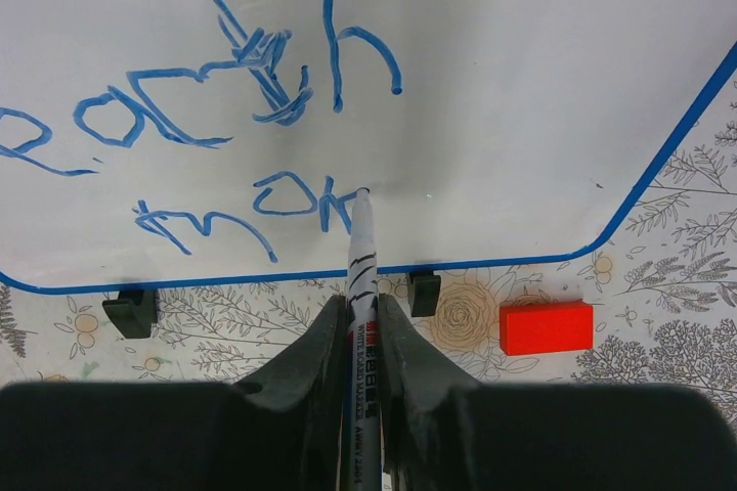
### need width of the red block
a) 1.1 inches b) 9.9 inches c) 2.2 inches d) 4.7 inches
a)

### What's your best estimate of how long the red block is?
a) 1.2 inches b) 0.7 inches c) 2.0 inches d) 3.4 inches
c)

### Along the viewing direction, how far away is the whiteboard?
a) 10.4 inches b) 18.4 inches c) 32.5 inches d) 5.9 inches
d)

